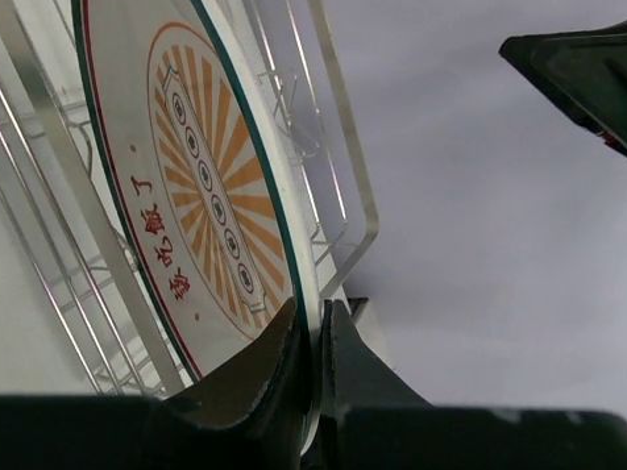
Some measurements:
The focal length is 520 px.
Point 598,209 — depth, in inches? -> The depth is 22.4 inches.
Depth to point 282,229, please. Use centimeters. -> Depth: 11.5 centimeters.
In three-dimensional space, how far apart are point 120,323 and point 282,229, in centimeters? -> Roughly 28.3 centimeters in a straight line.
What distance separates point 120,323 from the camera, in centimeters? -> It's about 36.0 centimeters away.
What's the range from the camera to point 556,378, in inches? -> 27.3 inches or so.
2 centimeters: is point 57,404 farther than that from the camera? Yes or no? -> Yes.
